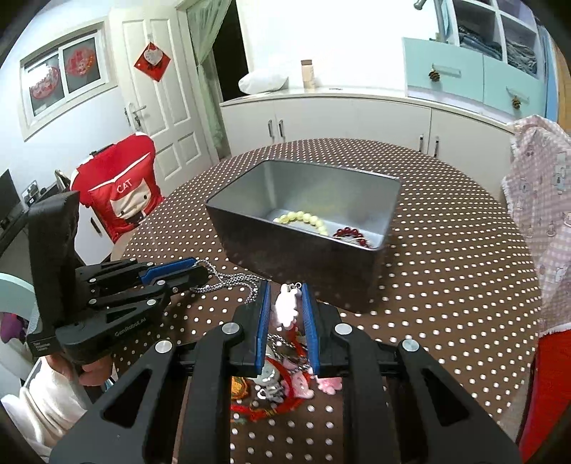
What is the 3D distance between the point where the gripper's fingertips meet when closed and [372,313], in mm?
73

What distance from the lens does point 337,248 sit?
0.12 m

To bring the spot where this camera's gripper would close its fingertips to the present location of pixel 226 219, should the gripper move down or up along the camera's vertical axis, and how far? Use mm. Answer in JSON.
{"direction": "up", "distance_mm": 47}

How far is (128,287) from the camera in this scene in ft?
0.55

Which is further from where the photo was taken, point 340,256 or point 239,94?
point 239,94

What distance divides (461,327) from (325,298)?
0.388 feet

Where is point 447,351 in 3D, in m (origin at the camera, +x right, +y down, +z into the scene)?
(0.118, 0.086, 0.110)

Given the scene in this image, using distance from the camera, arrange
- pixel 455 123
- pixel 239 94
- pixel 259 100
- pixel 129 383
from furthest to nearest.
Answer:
pixel 239 94 > pixel 259 100 > pixel 455 123 > pixel 129 383

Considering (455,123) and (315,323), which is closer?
(315,323)

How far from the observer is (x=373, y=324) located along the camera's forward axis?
5.63 inches

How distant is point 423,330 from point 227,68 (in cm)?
260.8

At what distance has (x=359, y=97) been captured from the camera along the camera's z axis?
2.501 ft

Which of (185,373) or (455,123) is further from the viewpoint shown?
(455,123)

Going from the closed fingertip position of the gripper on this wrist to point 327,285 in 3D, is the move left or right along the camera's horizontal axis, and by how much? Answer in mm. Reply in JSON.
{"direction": "right", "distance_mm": 29}

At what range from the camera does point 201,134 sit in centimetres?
202.9

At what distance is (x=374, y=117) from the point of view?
0.79 m

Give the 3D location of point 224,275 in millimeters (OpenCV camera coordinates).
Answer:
(-56, 40, 199)

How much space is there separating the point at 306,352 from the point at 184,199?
0.30 m

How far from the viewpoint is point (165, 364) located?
55 mm

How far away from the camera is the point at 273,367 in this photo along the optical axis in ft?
0.40

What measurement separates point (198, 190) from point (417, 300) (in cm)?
34.5

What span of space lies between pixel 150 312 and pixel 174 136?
205.9cm

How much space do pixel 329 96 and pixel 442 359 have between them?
3.290 ft

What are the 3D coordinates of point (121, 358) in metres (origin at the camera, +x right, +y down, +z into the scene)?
(-0.148, 0.113, 0.134)

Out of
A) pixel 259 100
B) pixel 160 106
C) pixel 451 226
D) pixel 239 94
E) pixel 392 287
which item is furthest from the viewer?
pixel 239 94

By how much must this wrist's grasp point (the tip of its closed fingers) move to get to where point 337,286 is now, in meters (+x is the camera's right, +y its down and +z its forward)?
(0.034, -0.001, 0.014)

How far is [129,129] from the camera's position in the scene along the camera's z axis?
4.150 ft
